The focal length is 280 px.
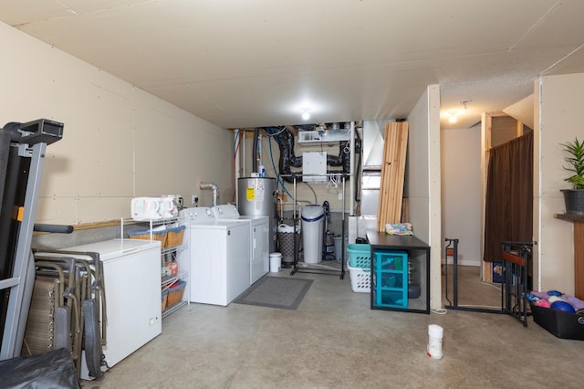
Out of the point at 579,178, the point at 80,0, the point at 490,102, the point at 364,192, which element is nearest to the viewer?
the point at 80,0

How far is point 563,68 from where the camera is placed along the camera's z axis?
2656 mm

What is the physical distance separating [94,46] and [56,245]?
1.61 meters

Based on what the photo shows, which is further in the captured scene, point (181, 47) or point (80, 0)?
point (181, 47)

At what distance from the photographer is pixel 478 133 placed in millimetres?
4766

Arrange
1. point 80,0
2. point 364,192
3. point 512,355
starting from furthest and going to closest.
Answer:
point 364,192
point 512,355
point 80,0

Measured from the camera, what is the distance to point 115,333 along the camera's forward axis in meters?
2.01

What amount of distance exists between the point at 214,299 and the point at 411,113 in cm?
356

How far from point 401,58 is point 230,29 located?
149cm

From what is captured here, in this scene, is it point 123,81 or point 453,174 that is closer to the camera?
point 123,81

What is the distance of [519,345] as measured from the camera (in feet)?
7.42

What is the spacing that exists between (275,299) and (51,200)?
233 centimetres

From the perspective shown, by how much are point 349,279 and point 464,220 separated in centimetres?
250

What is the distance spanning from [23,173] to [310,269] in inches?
145

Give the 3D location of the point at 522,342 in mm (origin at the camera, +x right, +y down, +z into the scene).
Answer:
(1909, 1229, 2305)

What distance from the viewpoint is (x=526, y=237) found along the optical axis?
3.38 m

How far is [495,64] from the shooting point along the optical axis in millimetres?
2576

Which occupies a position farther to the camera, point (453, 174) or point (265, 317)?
point (453, 174)

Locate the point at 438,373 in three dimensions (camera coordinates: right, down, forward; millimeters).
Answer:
(1011, 1231, 1920)

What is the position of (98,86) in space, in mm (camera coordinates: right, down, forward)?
(-1820, -1015, 2611)

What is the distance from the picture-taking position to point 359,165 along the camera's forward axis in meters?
4.84

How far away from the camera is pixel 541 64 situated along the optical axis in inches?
102

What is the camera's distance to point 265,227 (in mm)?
4273
